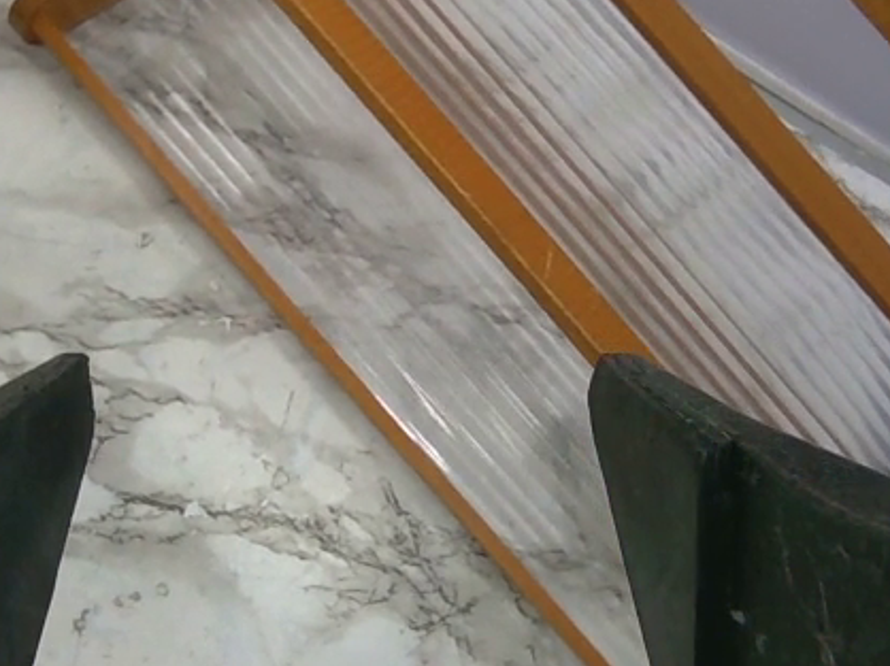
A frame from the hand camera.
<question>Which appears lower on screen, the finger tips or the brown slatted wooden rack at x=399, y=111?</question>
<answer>The finger tips</answer>
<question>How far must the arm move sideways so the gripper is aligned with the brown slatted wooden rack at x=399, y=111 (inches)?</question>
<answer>Right 0.6 inches</answer>
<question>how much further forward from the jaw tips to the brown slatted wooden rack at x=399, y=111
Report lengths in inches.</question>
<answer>6.0 inches</answer>
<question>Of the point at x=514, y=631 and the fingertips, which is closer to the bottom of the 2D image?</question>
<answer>The point at x=514, y=631</answer>
